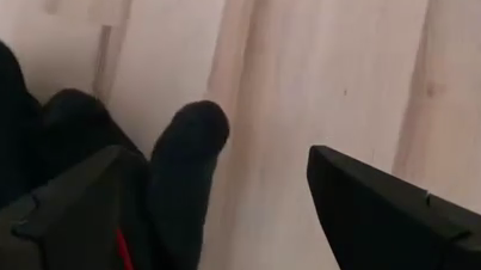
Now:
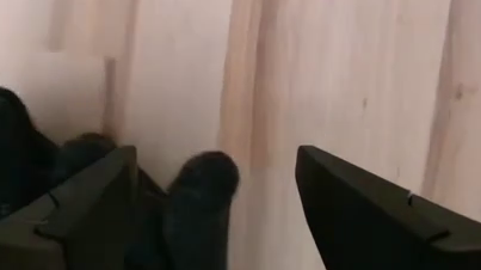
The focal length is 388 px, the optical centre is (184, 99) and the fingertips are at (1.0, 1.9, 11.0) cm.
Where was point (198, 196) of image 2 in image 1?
[189, 140]
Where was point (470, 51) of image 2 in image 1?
[442, 53]
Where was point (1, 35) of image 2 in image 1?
out of view
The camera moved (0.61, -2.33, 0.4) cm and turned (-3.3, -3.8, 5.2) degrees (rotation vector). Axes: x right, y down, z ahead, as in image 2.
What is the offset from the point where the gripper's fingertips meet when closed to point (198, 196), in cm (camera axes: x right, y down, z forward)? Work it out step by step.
In image 1: (189, 140)
Lens distortion: small
Corrected for the turn = (189, 140) rotated by (3.3, 3.8, -5.2) degrees = (217, 116)
Shift in y = 116 - 196 = -80 px
Pixels from centre = 116 - 99 = 17 px
Depth = (focal length * move down - pixels from centre * move ahead) / shift = (388 * (-2.33) - 17 * 0.4) / (-80) = (-904.04 - 6.8) / (-80) = -910.84 / (-80) = 11.4 cm
Right of the camera = (x - centre x) * depth / focal length = (198 - 184) * 11.4 / 388 = 0.4 cm
Down from the camera = (y - centre y) * depth / focal length = (196 - 99) * 11.4 / 388 = 2.9 cm
Offset = (right, down, depth) - fingertips = (0.4, 2.9, 11.4) - (1.0, 1.9, 11.0) = (-0.6, 1.0, 0.4) cm
Between the fingers? maybe
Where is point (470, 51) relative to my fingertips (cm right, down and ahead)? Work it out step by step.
In image 1: (442, 53)
Lens distortion: small
Corrected for the turn = (442, 53) rotated by (3.3, 3.8, -5.2) degrees = (477, 1)
Shift in y = 1 - 51 = -50 px
Pixels from centre = 1 - 99 = -98 px
Depth = (focal length * move down - pixels from centre * move ahead) / shift = (388 * (-2.33) - (-98) * 0.4) / (-50) = (-904.04 - (-39.2)) / (-50) = -864.84 / (-50) = 17.3 cm
Right of the camera ≈ 13.0 cm
Down from the camera ≈ -2.1 cm
Offset = (right, down, depth) - fingertips = (13.0, -2.1, 17.3) - (1.0, 1.9, 11.0) = (12.0, -4.0, 6.3) cm
Between the fingers? no
